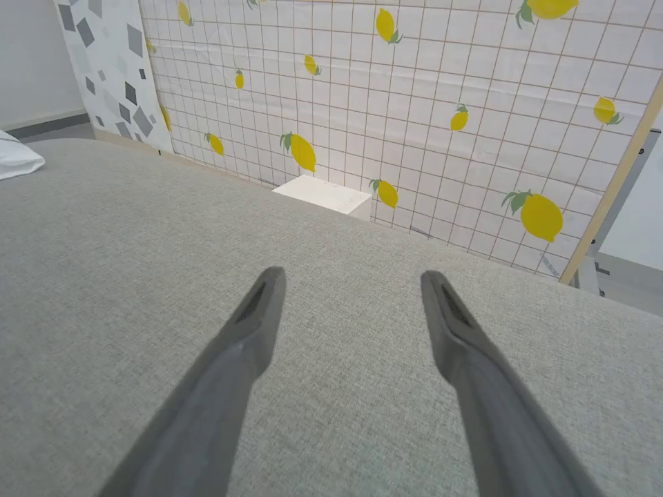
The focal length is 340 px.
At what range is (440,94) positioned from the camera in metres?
0.664

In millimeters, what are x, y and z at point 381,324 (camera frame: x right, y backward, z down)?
(29, -197, 44)

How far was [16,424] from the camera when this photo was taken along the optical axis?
14.1 cm

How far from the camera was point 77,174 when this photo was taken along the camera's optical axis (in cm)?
36.6

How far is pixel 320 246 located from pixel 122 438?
17.0 centimetres

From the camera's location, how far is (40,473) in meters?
0.125

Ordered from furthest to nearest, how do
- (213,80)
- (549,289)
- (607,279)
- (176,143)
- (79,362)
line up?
(176,143), (213,80), (607,279), (549,289), (79,362)

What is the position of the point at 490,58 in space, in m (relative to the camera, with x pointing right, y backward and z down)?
(0.285, -0.591, -0.341)

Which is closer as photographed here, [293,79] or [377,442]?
[377,442]

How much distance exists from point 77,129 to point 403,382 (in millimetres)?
2091

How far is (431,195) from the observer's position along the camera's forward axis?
77.5 centimetres

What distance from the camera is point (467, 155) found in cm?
69.1

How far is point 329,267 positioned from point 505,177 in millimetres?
573

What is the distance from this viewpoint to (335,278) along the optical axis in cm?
23.2

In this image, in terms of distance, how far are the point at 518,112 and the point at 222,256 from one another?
1.997 ft

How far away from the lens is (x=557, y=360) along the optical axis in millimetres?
182

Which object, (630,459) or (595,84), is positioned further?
(595,84)
